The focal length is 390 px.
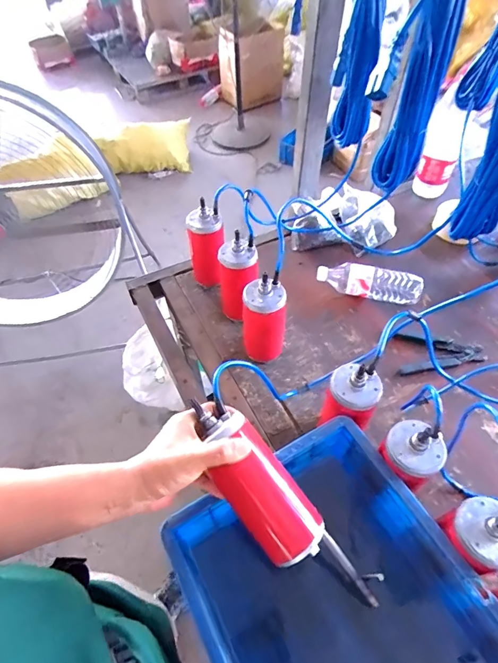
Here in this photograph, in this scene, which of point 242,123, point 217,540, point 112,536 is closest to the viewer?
point 217,540

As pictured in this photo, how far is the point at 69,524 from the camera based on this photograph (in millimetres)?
400

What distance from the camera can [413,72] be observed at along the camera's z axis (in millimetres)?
499

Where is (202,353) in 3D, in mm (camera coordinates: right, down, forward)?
(-103, 48, 860)

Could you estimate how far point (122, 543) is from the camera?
130.7 centimetres

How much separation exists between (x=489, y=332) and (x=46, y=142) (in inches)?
53.65

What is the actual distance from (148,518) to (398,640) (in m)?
1.02

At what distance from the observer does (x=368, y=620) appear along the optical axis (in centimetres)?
51.7

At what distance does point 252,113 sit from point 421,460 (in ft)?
8.75

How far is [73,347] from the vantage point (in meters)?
1.90

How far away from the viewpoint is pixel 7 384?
1.60m

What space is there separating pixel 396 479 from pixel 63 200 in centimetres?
200.7

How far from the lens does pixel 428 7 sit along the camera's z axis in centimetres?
44.5

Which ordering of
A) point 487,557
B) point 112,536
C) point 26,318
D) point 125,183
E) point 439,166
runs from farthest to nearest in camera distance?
point 125,183, point 26,318, point 112,536, point 439,166, point 487,557

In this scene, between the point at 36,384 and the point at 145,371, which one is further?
the point at 36,384

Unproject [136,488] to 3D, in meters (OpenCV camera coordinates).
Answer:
(-0.118, 0.165, 0.414)

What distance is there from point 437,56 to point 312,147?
0.39m

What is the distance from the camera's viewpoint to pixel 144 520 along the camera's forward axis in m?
1.34

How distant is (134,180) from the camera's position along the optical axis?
7.812ft

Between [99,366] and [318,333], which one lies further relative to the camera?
[99,366]

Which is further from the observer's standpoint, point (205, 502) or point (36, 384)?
point (36, 384)

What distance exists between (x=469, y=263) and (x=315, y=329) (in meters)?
0.42

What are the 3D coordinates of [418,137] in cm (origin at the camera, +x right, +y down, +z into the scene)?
(24.8, -28.4, 57.4)
